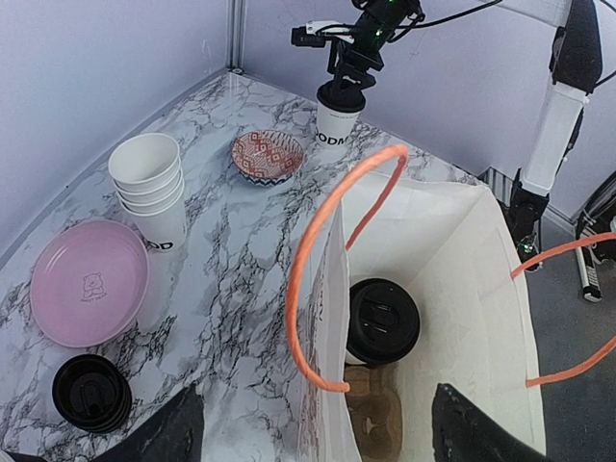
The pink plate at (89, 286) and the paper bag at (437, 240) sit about 45.4 cm from each other.
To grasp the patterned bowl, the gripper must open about 11.7 cm.
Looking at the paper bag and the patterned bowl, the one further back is the patterned bowl.
